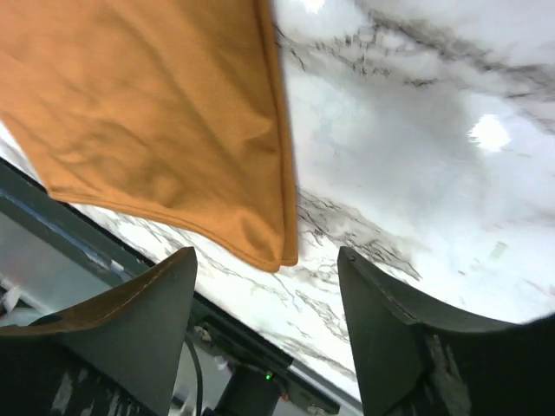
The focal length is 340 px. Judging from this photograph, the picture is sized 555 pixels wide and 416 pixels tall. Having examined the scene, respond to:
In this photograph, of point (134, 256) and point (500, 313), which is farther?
point (134, 256)

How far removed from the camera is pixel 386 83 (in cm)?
13.7

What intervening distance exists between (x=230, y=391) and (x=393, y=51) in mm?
371

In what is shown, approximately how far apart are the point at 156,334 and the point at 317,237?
0.133 metres

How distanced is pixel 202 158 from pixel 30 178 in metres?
0.252

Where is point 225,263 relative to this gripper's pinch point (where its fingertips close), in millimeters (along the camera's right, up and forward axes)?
(-40, -25, 139)

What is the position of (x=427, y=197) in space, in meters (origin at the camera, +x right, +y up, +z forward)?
(0.071, 0.006, 0.165)

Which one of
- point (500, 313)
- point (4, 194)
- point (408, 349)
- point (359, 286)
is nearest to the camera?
point (408, 349)

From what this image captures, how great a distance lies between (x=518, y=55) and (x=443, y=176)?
5.5 cm

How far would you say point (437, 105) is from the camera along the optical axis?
0.441 ft

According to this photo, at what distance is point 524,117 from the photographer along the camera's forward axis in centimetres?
12.5

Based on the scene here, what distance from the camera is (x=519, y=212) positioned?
0.493 ft

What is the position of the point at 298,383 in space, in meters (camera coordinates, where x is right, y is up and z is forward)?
(0.022, -0.205, 0.399)

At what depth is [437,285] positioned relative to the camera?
0.203m

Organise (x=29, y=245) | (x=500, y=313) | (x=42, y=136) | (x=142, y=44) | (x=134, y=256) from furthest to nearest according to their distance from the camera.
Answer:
1. (x=29, y=245)
2. (x=134, y=256)
3. (x=42, y=136)
4. (x=500, y=313)
5. (x=142, y=44)

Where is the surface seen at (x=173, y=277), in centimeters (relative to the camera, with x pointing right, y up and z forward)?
(-3.6, -2.3, 11.6)

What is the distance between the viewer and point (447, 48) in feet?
0.394

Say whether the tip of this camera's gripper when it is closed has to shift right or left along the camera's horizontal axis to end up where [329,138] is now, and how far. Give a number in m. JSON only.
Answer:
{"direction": "right", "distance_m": 0.030}

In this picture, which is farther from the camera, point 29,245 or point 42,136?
point 29,245

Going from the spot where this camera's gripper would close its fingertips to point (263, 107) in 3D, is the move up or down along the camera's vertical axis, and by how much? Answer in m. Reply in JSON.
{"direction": "up", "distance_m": 0.068}

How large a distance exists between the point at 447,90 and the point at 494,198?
0.183ft

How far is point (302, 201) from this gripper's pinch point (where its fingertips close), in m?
0.061

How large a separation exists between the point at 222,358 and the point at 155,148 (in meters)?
0.328

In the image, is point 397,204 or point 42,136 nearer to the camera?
point 397,204

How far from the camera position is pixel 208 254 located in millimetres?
291

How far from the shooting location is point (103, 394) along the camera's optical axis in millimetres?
72

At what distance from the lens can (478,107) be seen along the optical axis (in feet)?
0.424
